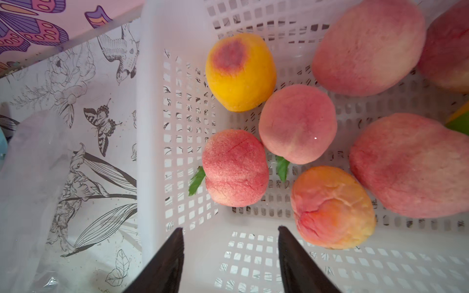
From the camera's view, a person staring at the pink-red peach at pixel (234, 168) hears 'look at the orange-pink peach at pixel (332, 207)'. Which way do they turn, left or right?
A) left
B) right
B
Suppose the orange-pink peach at pixel (332, 207) stays put and the pink-red peach at pixel (234, 168) is blown toward it. Would the pink-red peach at pixel (234, 168) drift to the right in the photo?
A) yes
B) no
A
Starting from the centre of the picture, which direction leads toward the white basket at pixel (152, 114), left or right?
A) right
B) left
B
